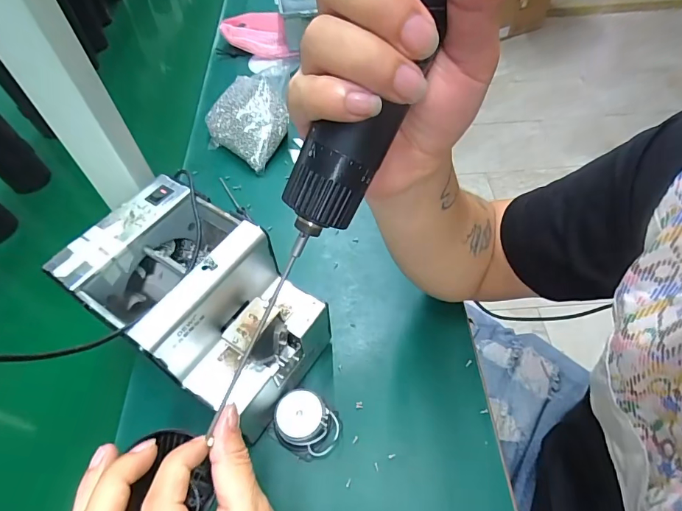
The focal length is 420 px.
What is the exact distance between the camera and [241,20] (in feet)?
2.54

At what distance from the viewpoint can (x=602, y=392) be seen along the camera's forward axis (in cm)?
29.5

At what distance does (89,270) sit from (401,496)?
308 mm

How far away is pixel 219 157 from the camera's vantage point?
60.8cm

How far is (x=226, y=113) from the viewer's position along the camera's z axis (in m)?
0.59

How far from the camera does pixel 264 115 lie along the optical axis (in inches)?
22.76

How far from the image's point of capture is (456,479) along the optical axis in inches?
13.94

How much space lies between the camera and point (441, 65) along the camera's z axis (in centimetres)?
17.3

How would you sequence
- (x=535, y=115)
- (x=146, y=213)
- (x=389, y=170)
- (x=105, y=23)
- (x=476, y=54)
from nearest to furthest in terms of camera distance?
(x=476, y=54), (x=389, y=170), (x=146, y=213), (x=105, y=23), (x=535, y=115)

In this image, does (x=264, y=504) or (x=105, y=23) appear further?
(x=105, y=23)

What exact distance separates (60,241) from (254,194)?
1.113 ft

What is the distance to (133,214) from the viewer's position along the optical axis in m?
0.34

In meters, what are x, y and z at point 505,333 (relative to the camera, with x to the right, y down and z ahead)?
(0.234, 0.110, 0.592)

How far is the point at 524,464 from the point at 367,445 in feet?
0.69

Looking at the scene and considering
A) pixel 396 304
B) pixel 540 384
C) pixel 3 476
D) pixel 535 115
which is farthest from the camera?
pixel 535 115

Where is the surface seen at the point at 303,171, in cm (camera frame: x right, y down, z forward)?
(-1.6, -3.5, 17.5)

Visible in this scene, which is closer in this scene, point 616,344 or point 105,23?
point 616,344

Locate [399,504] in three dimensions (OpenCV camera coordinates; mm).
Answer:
(48, 205, 344)

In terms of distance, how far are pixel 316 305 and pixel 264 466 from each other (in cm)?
14.6

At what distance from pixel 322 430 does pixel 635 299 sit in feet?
0.84

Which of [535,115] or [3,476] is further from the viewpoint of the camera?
[535,115]

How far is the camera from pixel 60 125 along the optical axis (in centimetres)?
32.8

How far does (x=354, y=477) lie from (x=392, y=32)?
34.2 cm
